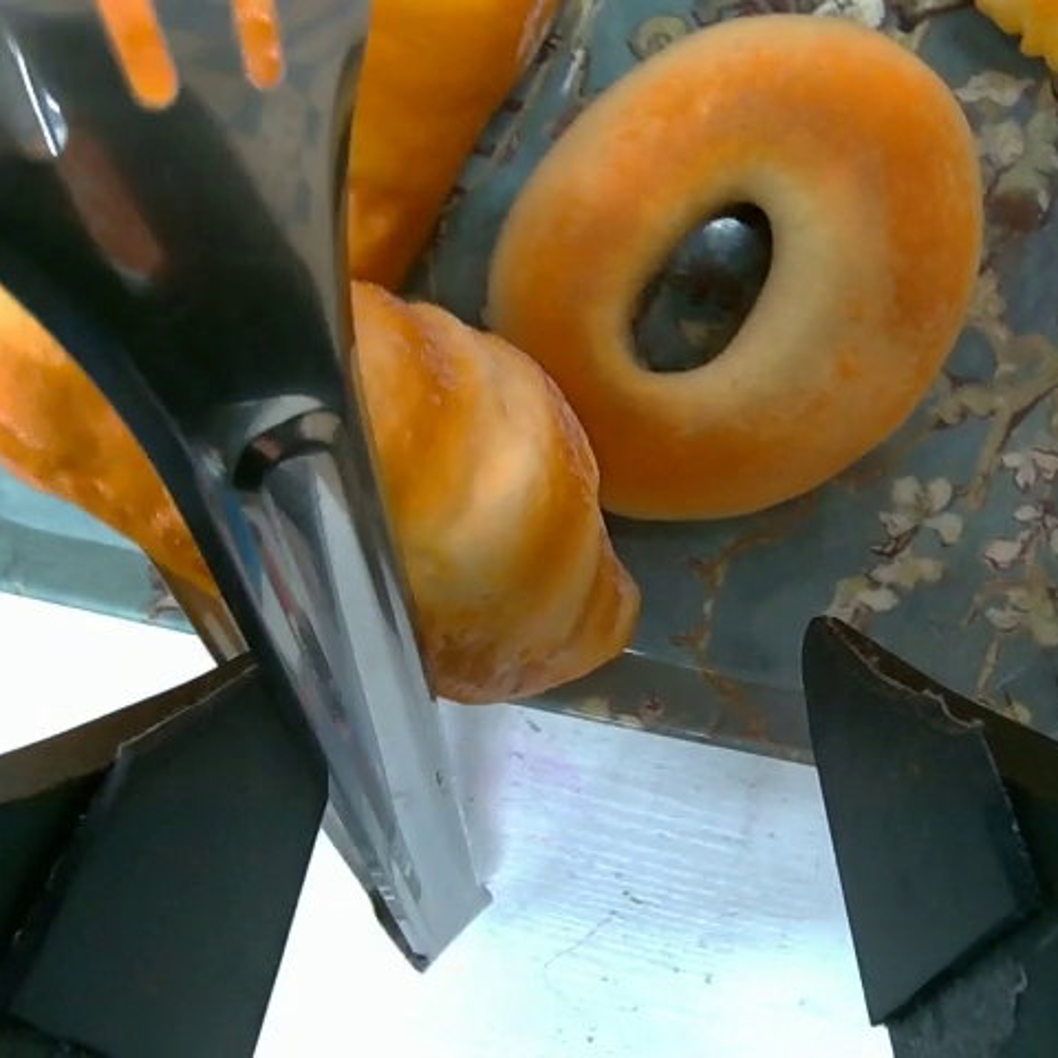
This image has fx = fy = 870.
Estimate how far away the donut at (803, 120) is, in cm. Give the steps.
Real size ≈ 8.1 cm
Edge pixels: (633, 70), (872, 449)
Size in the image = √((872 − 633)² + (449 − 70)²) = 448 px
Depth = focal length × real size ÷ size in the image = 870 × 8.1 ÷ 448 = 15.7 cm
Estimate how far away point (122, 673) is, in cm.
23.0
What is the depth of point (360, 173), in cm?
14.6
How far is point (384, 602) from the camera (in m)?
0.10
